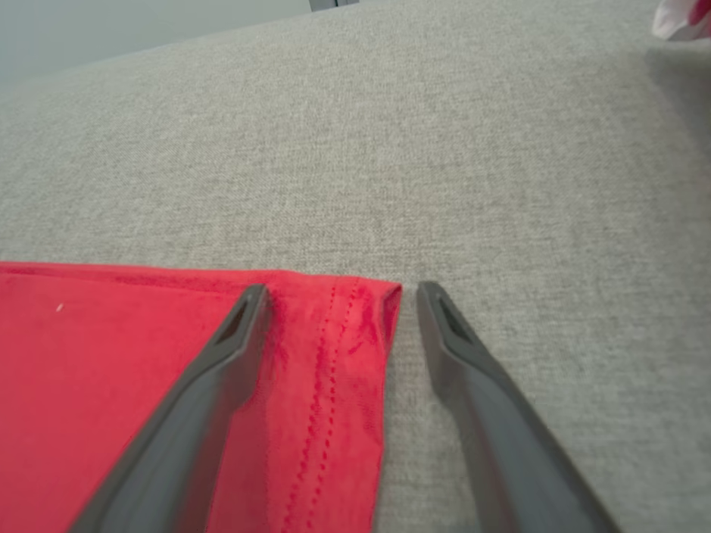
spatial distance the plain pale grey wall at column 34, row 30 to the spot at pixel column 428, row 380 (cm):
84.7
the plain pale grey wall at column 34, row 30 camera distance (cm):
56.6
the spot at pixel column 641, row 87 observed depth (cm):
13.7
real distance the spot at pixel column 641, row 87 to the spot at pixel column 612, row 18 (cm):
5.7
